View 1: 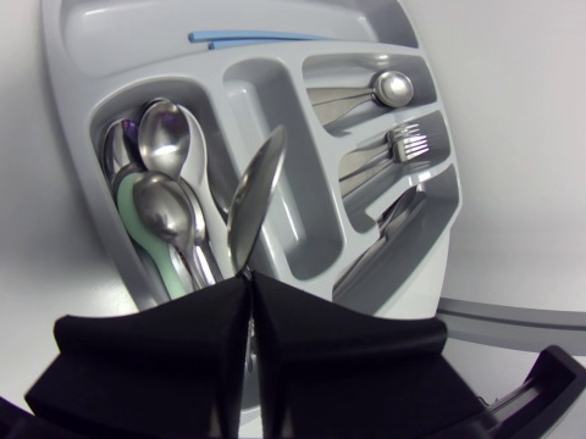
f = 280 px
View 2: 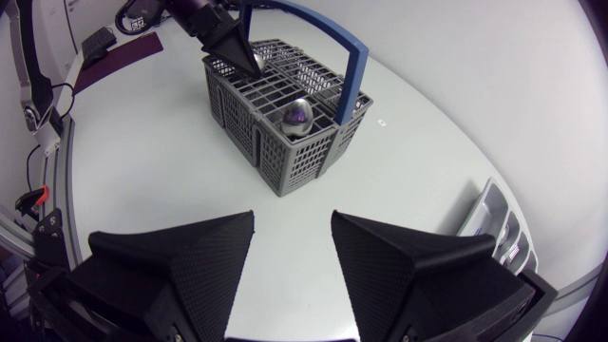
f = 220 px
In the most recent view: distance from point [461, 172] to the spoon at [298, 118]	0.43 m
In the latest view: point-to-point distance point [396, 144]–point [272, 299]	0.36 m
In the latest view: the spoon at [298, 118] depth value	0.20 m
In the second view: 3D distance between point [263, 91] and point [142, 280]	0.25 m
